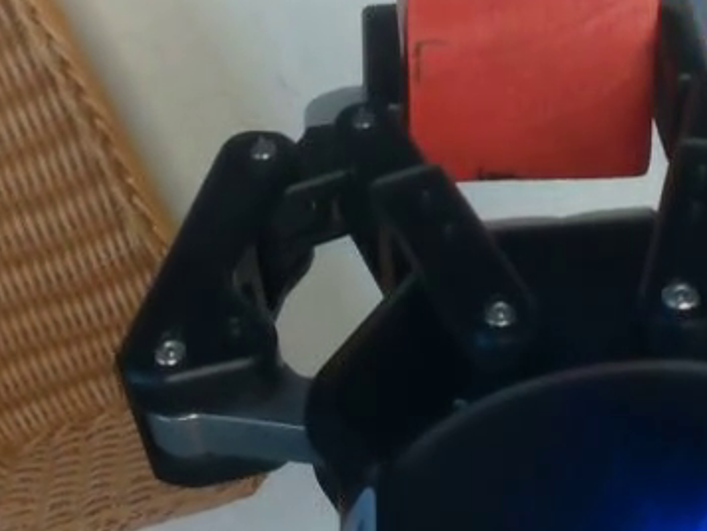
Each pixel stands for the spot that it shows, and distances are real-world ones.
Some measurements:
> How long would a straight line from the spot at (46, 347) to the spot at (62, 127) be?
119 mm
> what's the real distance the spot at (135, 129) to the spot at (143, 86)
22 mm
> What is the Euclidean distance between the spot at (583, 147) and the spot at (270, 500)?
479 mm
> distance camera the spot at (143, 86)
535 mm
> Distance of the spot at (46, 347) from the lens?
595 mm
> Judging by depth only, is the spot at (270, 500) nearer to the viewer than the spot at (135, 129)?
no
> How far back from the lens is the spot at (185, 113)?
541 mm
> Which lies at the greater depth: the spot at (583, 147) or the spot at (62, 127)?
the spot at (62, 127)
